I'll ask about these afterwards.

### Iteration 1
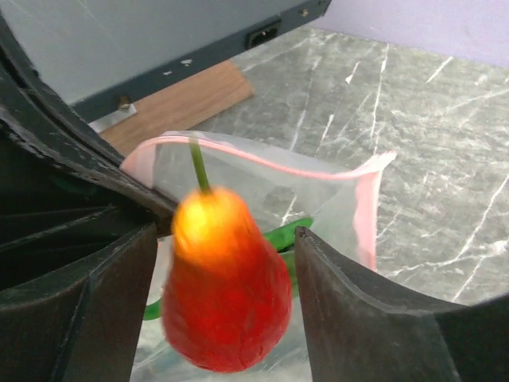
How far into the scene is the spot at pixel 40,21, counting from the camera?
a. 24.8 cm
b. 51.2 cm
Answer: a. 24.8 cm
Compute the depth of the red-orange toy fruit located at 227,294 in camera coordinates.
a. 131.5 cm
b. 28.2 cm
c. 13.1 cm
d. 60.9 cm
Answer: c. 13.1 cm
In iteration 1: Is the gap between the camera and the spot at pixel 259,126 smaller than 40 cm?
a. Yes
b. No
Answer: b. No

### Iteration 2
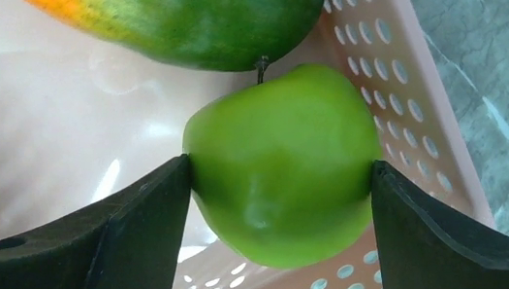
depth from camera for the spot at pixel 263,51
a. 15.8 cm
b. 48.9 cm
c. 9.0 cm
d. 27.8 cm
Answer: a. 15.8 cm
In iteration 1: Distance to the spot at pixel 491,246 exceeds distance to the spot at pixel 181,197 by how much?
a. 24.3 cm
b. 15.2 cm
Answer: a. 24.3 cm
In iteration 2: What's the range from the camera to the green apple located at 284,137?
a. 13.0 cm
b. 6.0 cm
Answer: a. 13.0 cm
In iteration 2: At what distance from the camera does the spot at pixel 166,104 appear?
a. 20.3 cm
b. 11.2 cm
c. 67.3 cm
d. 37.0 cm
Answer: a. 20.3 cm
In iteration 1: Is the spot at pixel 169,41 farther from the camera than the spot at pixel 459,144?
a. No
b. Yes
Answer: a. No
